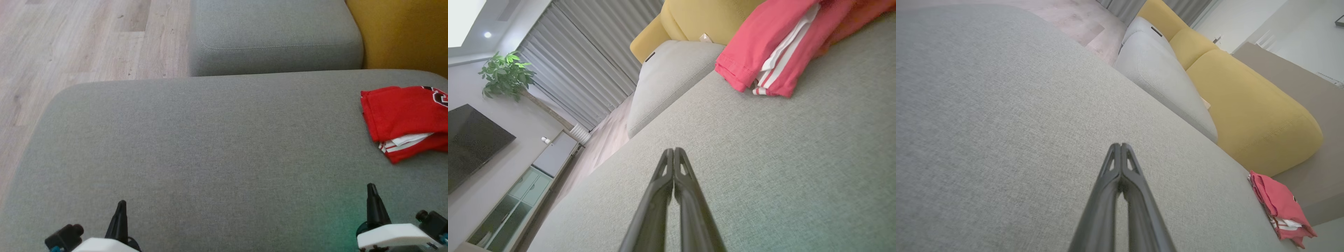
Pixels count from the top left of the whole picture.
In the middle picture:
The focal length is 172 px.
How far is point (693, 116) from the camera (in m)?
0.31
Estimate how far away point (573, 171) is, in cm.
248.9
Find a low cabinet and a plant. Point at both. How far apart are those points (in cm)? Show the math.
Low cabinet: at (525, 189), depth ≈ 194.0 cm
Plant: at (505, 74), depth ≈ 258.1 cm
Difference across the image ≈ 184.3 cm
Depth difference = 258.1 - 194.0 = 64.1 cm
Straight-line distance = √(difference across the image² + depth difference²) = √(184.3² + 64.1²) = 195.1 cm
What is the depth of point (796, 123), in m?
0.17
